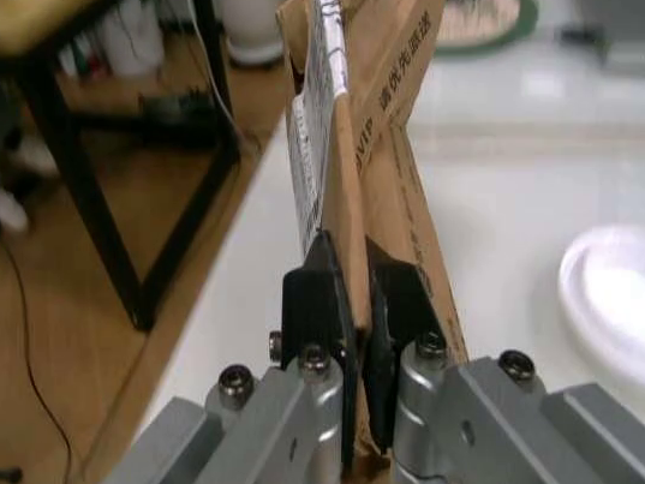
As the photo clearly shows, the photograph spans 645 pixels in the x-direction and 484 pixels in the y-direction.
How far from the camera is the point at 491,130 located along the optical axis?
0.36 metres

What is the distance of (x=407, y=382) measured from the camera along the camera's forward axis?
8.9 cm

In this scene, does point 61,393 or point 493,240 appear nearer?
point 493,240

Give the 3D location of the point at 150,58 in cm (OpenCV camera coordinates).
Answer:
(-102.6, -82.1, 227.0)

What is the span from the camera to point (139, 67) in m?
2.26

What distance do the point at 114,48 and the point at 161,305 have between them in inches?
59.24

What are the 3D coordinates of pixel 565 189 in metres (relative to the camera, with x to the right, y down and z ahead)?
(0.183, -0.030, 0.305)

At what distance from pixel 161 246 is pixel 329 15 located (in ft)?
4.78

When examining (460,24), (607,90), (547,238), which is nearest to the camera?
(547,238)

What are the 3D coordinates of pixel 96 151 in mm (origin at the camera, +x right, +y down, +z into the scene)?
(-1115, -333, 1854)

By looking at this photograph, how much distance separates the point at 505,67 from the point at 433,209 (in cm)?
19.5

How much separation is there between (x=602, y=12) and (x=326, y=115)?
45.0 centimetres

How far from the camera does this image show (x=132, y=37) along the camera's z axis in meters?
2.17

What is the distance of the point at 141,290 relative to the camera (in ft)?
3.83

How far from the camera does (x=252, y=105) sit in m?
2.00

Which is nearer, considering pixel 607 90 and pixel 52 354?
pixel 607 90

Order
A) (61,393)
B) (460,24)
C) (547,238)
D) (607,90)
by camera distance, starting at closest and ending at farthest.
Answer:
(547,238)
(607,90)
(460,24)
(61,393)

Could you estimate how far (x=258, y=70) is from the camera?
2.22 meters

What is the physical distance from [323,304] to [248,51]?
7.192 feet

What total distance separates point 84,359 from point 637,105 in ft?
4.47

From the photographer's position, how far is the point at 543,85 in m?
0.39

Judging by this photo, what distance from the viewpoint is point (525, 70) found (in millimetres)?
411

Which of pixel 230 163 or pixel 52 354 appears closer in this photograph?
pixel 52 354
